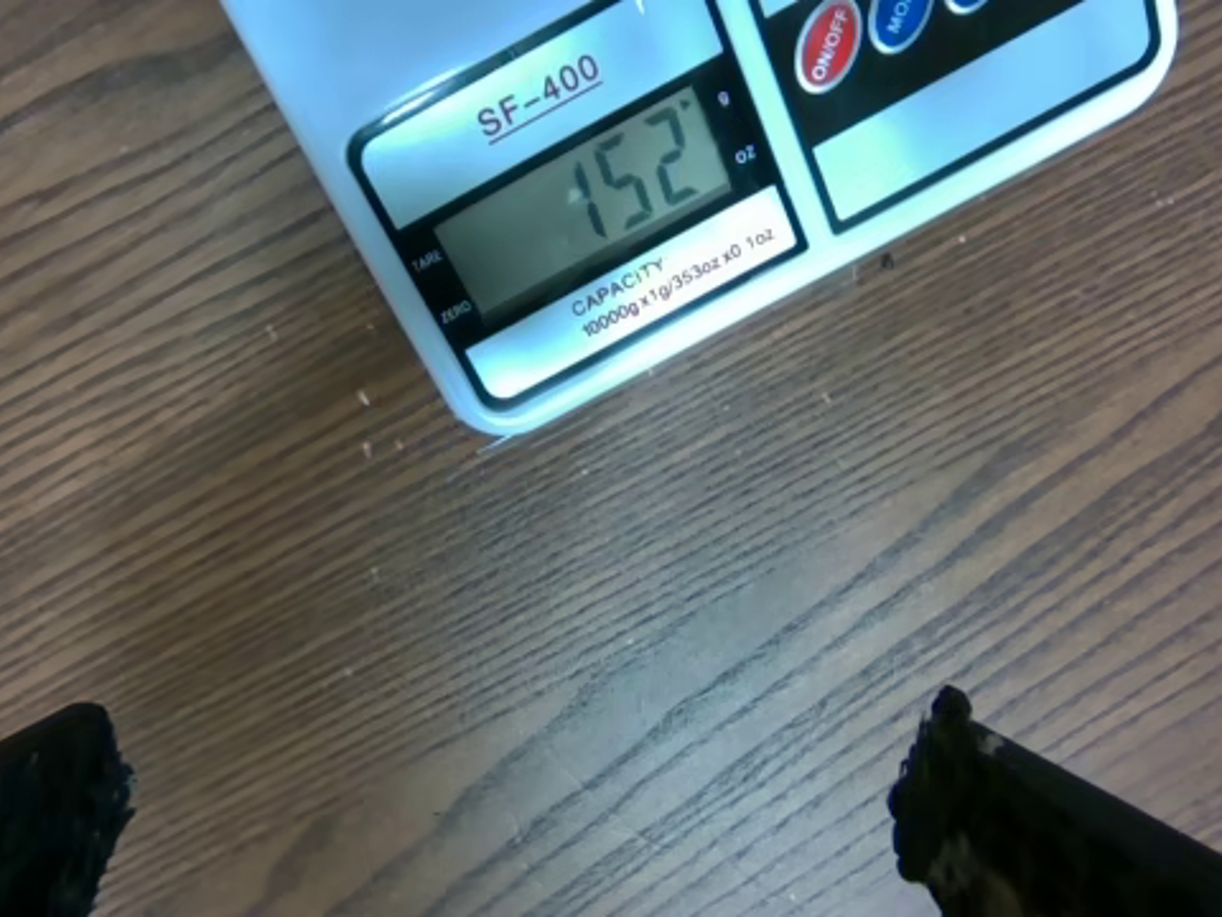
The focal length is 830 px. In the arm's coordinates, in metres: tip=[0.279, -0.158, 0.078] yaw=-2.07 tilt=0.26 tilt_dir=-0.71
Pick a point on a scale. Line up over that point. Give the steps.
Scale: pixel (609, 166)
Going straight down, the gripper lands at: (503, 535)
Offset right in the picture ≈ 0.019 m
Offset up in the picture ≈ 0.074 m
Picture right, in the arm's axes = (cos(yaw), sin(yaw)) = (cos(-2.07), sin(-2.07)) = (-0.479, -0.878)
Picture up, in the arm's axes = (-sin(yaw), cos(yaw)) = (0.878, -0.479)
Move = offset right · picture right + offset up · picture up = 0.019 · (-0.479, -0.878) + 0.074 · (0.878, -0.479) = (0.056, -0.052) m
Goal = tip + move = (0.279, -0.158) + (0.056, -0.052) = (0.335, -0.210) m
Length of the move = √(0.056² + (-0.052)²) = 0.076 m
Lined up to begin with (within 0.02 m)? 0.076 ≥ 0.02, so no
